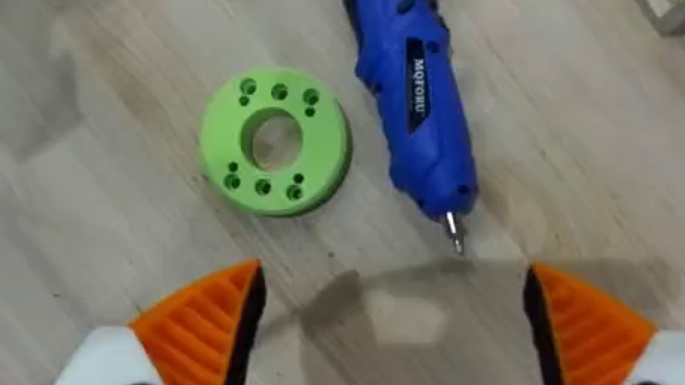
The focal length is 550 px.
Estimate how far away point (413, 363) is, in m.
0.34
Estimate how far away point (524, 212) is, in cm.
33.8
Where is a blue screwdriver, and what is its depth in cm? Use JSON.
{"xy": [405, 69], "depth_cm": 29.8}
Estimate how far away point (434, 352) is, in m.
0.34
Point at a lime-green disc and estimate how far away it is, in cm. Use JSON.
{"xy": [271, 92], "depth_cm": 32.7}
